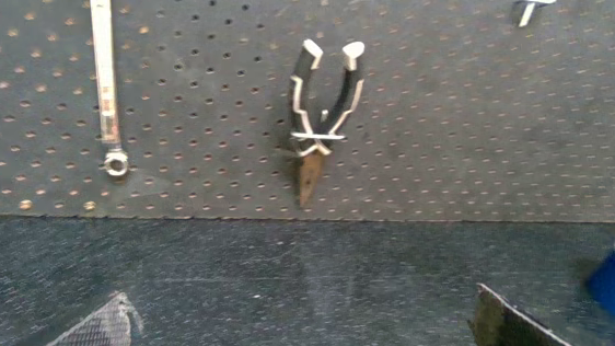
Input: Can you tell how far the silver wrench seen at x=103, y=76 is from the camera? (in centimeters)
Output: 27.2 centimeters.
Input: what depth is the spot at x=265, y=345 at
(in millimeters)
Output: 242 millimeters.
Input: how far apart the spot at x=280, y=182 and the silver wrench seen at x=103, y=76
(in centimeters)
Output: 17.7 centimeters.
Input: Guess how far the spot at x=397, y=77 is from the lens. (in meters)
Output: 0.337 meters.
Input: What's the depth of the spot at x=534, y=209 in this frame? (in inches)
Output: 17.4 inches.
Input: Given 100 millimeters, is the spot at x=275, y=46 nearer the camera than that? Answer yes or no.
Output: No.
